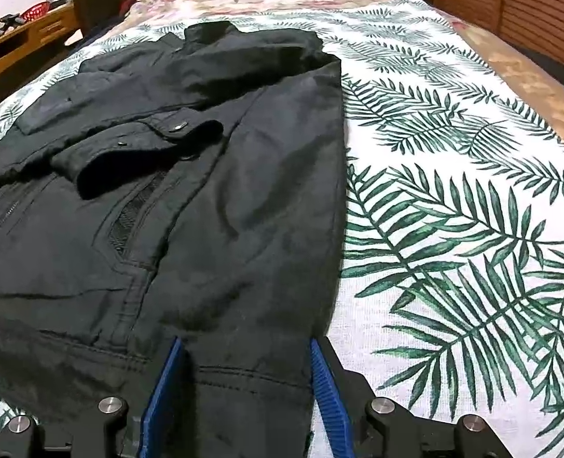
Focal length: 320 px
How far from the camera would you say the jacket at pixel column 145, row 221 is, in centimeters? The camera is 18.4 centimeters from the jacket at pixel column 145, row 221.
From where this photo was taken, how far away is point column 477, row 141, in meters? It's roughly 0.276 meters from the lens.
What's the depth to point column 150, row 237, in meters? Roughly 0.173 meters.
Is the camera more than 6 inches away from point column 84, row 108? yes
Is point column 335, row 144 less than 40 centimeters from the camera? yes
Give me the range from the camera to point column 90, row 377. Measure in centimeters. Point column 90, row 377 sits about 12.0 centimeters away.
